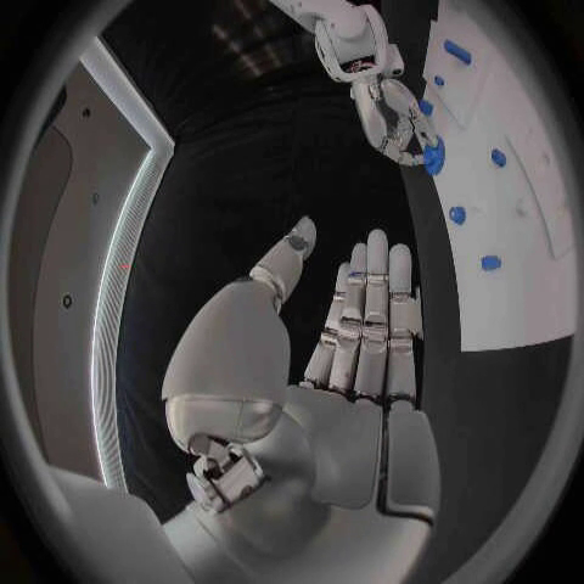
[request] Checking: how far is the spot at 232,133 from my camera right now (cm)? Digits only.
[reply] 105.1
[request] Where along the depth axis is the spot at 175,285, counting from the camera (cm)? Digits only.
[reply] 79.7
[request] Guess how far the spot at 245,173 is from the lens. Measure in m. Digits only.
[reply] 0.887
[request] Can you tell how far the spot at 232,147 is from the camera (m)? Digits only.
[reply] 0.995
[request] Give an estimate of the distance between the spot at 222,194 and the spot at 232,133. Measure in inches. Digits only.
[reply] 22.5
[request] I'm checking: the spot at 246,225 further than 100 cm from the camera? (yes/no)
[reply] No.
